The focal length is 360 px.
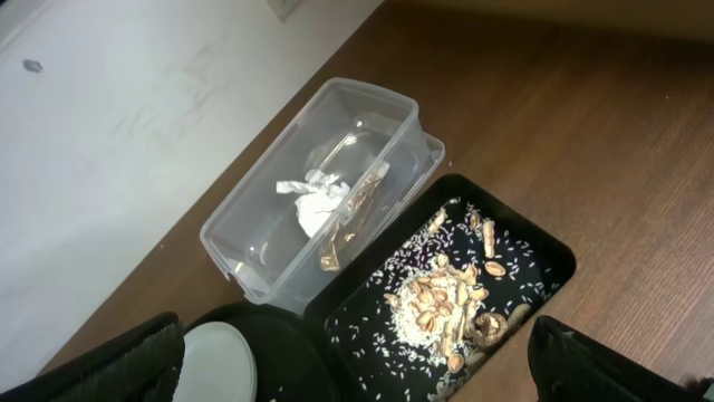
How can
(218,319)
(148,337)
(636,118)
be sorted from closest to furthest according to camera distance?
(148,337) → (636,118) → (218,319)

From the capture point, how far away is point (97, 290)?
2.312 feet

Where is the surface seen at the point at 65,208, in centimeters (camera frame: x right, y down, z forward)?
(-48.9, 1.3, 60.8)

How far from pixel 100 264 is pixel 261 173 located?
1.324 feet

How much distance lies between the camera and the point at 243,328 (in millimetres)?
521

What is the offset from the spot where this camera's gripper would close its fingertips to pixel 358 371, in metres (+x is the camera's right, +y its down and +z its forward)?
(0.006, 0.165, 0.326)

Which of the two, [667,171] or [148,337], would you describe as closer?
[148,337]

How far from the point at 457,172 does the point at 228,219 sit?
1.121 feet

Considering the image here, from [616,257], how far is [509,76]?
1.020 feet

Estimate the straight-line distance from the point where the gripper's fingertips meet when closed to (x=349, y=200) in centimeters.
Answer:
33.8

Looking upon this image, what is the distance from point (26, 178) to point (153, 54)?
27.5 cm

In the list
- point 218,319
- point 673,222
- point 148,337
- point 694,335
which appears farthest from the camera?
point 218,319

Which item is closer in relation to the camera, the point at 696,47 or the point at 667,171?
the point at 667,171

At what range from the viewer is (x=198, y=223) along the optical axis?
0.711 meters

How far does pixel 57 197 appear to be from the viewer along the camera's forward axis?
0.593 meters

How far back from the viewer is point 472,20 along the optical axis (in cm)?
65.4

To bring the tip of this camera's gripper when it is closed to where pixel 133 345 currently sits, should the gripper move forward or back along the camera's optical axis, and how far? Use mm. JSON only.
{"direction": "back", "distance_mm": 20}

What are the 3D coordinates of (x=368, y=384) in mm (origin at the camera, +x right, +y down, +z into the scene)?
(17, 209, 409)

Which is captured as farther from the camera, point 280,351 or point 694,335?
point 280,351

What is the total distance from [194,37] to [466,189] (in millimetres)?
513

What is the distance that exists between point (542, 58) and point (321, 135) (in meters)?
0.358

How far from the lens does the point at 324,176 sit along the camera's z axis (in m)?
0.547

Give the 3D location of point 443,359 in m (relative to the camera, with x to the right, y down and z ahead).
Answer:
(0.096, 0.170, 0.386)

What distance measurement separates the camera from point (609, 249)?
37.4cm

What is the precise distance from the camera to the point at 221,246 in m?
0.523

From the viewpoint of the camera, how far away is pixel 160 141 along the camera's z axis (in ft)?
2.142

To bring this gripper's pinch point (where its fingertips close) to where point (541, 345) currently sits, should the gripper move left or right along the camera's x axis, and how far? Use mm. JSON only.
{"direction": "right", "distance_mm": 46}
